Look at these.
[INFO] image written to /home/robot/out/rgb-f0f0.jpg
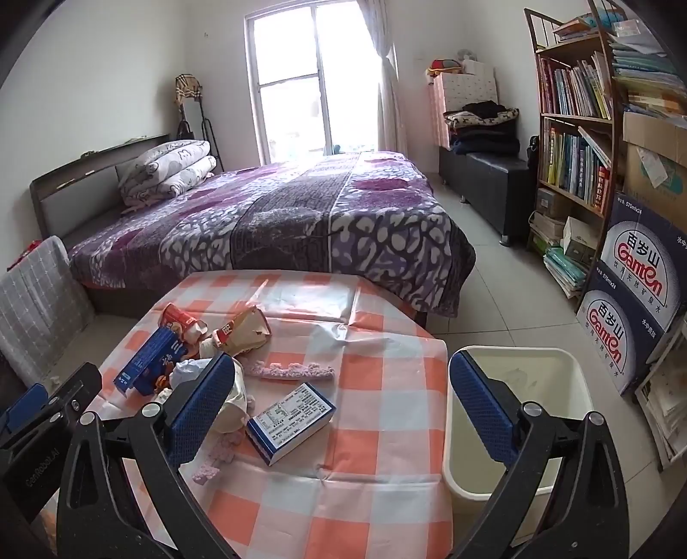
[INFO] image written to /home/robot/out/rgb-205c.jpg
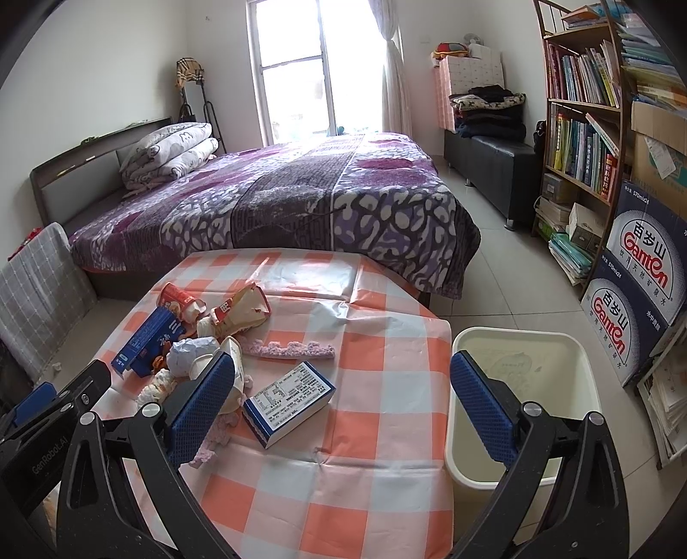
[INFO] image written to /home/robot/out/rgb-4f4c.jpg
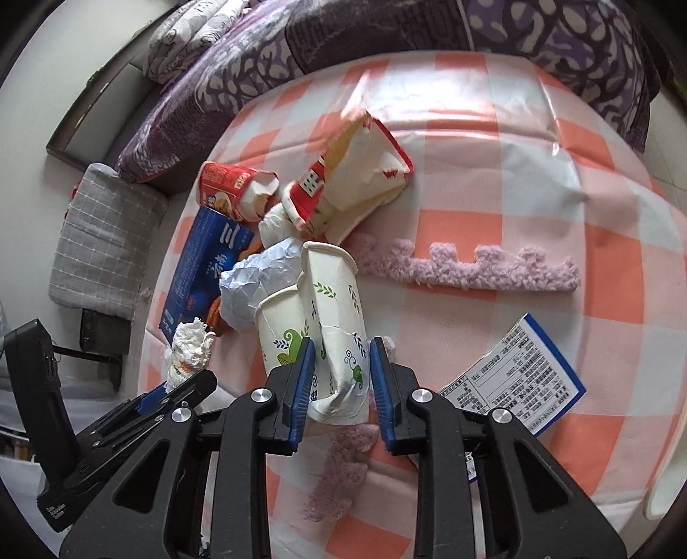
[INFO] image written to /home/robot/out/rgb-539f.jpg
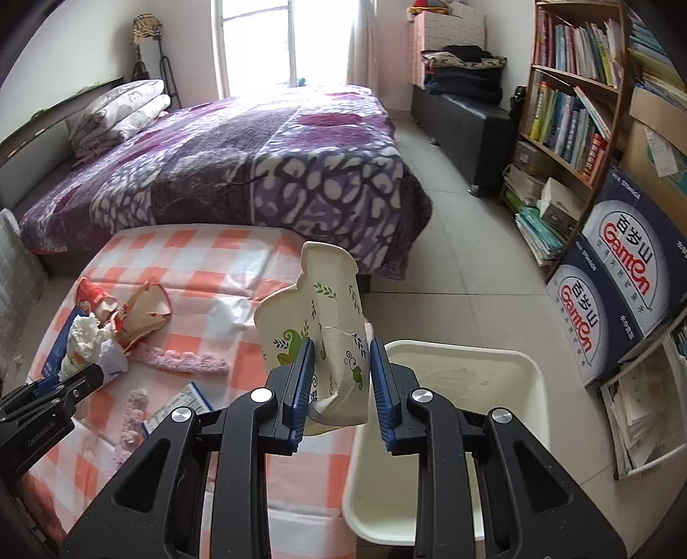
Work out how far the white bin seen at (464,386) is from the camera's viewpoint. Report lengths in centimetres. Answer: 33.3 centimetres
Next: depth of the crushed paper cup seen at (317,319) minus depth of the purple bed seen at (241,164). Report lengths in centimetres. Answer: -32.5 centimetres
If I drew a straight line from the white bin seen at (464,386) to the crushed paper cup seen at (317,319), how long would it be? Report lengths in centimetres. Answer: 31.2 centimetres
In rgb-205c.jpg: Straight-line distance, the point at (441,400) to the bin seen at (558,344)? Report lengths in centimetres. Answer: 22.5 centimetres
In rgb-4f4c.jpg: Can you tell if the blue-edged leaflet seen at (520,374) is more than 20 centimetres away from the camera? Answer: No
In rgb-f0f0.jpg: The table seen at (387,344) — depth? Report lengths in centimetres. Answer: 37.5 centimetres
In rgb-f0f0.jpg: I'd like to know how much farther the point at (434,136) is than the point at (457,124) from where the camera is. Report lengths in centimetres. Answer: 70.9 centimetres
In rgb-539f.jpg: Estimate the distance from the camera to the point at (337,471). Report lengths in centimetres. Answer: 19.6 centimetres
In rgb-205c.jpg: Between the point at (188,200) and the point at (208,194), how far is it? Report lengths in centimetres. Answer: 8.1 centimetres
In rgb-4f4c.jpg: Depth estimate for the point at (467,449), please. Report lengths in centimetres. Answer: 6.1 centimetres
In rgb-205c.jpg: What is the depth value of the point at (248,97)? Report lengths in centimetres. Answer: 209.4 centimetres
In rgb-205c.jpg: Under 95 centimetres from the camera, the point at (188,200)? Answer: Yes
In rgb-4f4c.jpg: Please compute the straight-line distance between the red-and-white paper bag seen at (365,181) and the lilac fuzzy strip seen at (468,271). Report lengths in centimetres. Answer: 8.1 centimetres
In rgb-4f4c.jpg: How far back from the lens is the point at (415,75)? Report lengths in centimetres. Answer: 20.3 centimetres
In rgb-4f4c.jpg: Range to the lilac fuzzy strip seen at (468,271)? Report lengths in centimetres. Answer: 13.6 centimetres
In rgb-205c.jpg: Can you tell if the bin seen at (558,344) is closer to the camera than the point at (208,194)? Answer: Yes
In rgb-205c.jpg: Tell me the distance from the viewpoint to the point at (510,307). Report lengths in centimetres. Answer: 70.7 centimetres
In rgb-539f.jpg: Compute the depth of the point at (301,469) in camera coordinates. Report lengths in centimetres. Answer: 19.6 centimetres
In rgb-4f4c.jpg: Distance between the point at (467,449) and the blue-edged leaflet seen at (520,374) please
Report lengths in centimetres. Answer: 6.5 centimetres
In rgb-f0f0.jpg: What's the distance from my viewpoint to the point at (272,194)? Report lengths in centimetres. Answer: 81.8 centimetres
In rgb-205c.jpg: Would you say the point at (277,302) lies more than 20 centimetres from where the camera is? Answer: Yes
